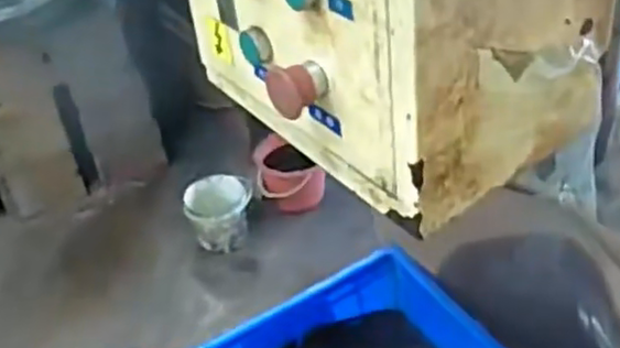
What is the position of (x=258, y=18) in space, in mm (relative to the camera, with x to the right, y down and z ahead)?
(-37, -117, 536)

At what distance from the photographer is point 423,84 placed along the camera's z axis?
415 millimetres

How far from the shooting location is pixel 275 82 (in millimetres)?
497

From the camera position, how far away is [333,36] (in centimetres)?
46.3

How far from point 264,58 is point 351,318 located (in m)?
0.415

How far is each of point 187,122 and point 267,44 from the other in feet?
5.788

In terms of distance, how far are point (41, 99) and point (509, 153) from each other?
180.3 cm

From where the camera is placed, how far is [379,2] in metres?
0.405

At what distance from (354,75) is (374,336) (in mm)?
464

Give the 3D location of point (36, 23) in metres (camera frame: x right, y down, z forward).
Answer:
(-0.706, -0.398, 1.938)

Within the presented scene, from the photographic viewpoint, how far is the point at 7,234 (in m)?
2.122

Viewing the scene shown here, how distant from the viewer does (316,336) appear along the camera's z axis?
85.2 centimetres

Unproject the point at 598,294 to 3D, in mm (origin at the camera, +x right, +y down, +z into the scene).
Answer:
(243, 101, 601)

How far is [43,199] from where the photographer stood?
2.142 m

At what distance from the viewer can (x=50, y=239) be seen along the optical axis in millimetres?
2140

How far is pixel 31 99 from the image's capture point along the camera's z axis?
6.806 feet

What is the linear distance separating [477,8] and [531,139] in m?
0.146

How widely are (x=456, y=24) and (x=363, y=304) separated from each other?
0.504m
